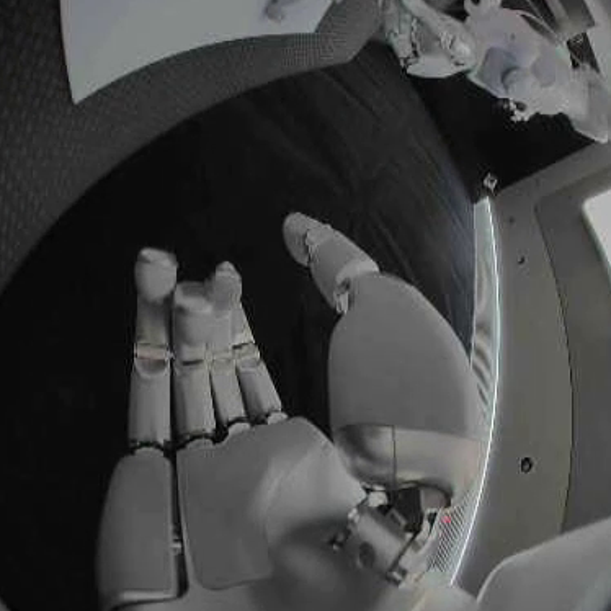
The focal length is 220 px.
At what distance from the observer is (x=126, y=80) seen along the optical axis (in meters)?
0.112

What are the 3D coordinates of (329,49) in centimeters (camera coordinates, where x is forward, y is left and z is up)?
(40.0, -7.1, 50.5)

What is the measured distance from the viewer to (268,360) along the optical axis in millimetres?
570

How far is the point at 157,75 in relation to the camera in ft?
0.454

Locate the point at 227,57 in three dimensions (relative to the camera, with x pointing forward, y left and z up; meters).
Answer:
(0.201, 0.095, 0.257)

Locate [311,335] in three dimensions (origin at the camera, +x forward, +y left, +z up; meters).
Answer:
(0.662, -0.018, -0.073)

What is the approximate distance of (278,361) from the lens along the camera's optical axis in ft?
1.938

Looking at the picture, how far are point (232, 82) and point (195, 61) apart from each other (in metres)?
0.107

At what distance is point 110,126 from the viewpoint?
130 millimetres

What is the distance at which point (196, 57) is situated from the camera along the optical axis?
162 mm

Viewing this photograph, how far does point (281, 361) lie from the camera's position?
1.955 ft

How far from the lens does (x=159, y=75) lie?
14.0 cm

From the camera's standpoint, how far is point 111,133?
0.138m

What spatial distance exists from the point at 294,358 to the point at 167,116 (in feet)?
1.775
